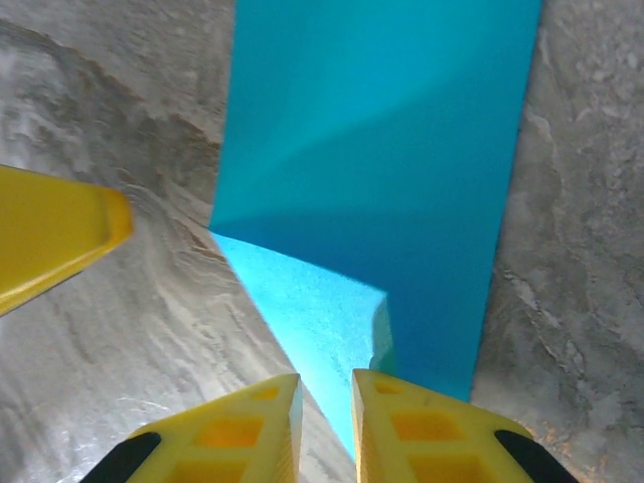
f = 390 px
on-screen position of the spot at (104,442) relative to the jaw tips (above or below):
below
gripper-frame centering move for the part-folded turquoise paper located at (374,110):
0.6 in to the right / 2.3 in up
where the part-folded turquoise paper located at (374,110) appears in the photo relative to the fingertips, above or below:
above
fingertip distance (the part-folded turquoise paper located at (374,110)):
3.1 in
